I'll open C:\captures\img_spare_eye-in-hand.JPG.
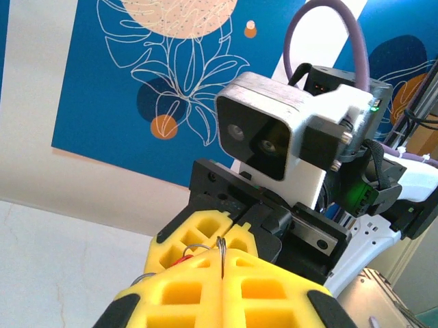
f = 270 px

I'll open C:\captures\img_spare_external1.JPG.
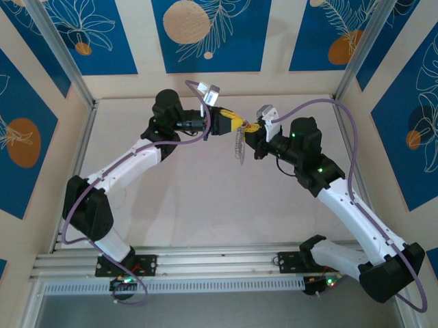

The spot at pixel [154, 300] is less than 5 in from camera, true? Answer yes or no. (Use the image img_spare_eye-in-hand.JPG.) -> Yes.
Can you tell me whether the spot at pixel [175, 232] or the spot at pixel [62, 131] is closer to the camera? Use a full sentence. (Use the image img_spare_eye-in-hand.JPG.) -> Comparing the spot at pixel [175, 232] and the spot at pixel [62, 131], the smaller distance from the camera belongs to the spot at pixel [175, 232].
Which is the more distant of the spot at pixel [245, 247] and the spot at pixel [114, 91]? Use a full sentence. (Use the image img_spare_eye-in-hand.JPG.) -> Between the spot at pixel [245, 247] and the spot at pixel [114, 91], the object deeper in the scene is the spot at pixel [114, 91].
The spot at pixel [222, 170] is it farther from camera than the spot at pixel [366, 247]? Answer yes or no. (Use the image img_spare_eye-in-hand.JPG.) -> No.
